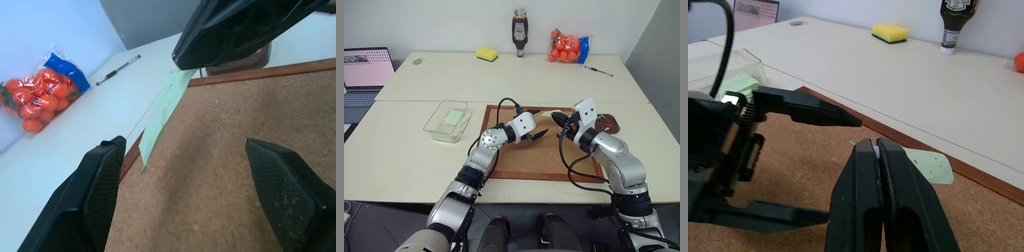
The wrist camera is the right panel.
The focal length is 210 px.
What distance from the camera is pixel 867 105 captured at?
0.333m

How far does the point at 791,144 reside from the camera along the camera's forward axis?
0.816ft

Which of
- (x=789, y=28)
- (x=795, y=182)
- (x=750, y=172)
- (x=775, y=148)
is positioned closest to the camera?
(x=750, y=172)

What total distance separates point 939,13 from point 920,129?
40.9cm

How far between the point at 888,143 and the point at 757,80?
13.43 inches

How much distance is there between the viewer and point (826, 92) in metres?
0.363

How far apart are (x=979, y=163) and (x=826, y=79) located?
290mm

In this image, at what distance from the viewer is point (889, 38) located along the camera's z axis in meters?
0.560

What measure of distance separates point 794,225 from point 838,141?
14.2 centimetres

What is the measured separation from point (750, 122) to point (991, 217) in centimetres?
21.4

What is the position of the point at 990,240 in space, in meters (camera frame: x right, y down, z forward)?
(0.109, 0.091, 0.163)

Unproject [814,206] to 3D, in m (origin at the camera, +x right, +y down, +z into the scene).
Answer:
(-0.035, 0.072, 0.186)

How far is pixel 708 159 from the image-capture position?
0.113 meters

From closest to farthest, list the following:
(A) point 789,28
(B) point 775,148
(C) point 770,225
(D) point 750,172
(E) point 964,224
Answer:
1. (C) point 770,225
2. (D) point 750,172
3. (E) point 964,224
4. (B) point 775,148
5. (A) point 789,28

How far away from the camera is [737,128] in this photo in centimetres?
13.2

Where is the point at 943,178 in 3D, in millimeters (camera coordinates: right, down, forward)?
(60, 35, 137)

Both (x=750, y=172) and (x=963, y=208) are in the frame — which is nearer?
(x=750, y=172)

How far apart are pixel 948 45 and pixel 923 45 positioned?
0.279 ft

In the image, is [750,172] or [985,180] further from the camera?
[985,180]

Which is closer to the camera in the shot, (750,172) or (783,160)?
(750,172)

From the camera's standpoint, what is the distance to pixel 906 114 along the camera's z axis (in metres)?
0.316

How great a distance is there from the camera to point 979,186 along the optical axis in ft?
0.672

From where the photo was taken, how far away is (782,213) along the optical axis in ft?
0.387
